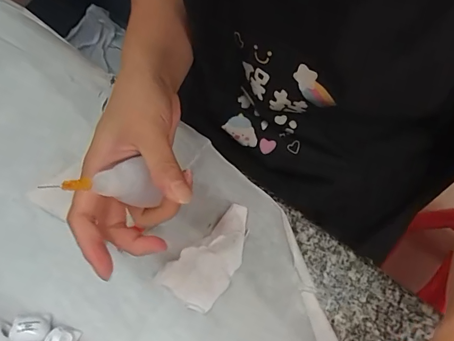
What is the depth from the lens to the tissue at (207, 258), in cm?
30.1
